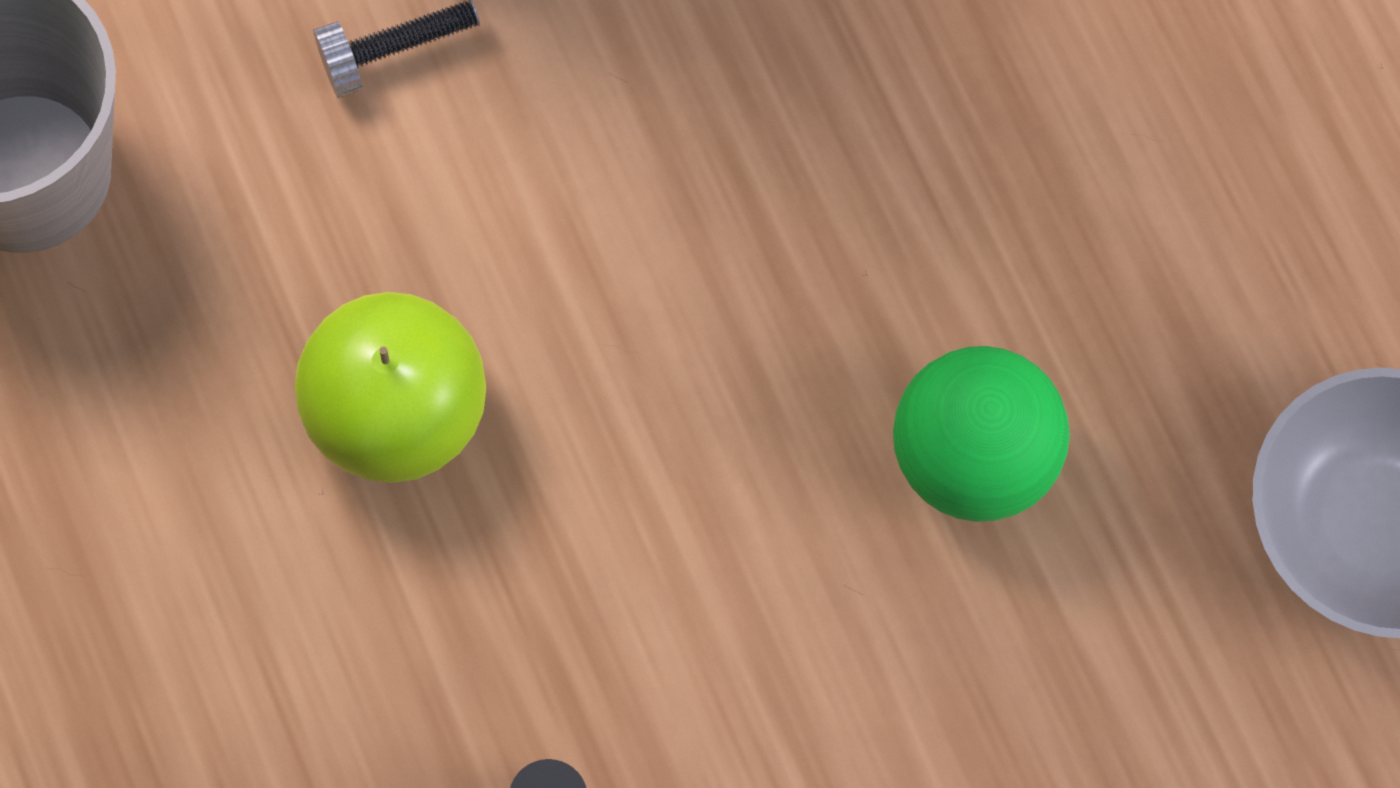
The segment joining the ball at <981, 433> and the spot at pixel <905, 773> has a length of 11 centimetres.
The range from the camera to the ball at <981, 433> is 99 centimetres.
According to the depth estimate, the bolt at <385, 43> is 106 centimetres from the camera.
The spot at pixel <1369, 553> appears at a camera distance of 103 centimetres.
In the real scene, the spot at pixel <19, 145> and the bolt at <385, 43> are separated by 12 centimetres, point to point.
